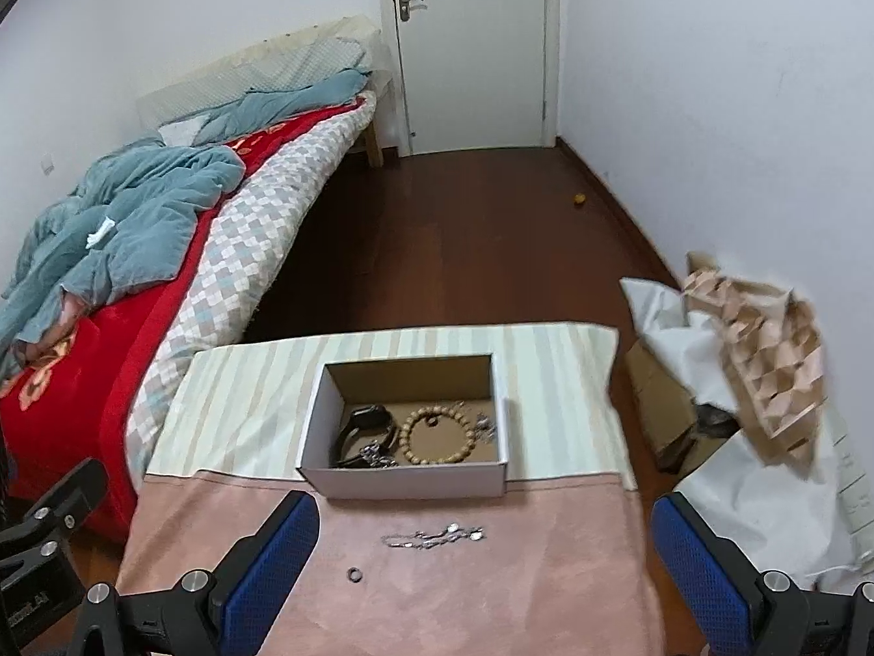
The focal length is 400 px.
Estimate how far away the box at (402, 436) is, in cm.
38.9
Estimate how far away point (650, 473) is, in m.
0.834
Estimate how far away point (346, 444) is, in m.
0.403
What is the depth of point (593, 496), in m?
0.363
